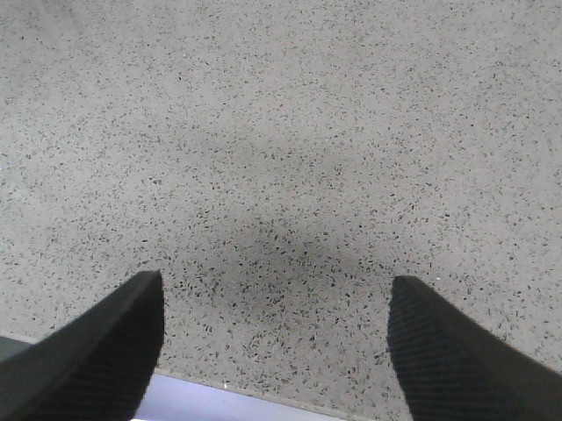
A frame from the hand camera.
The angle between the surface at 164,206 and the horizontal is 0 deg.
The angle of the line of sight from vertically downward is 23 deg.
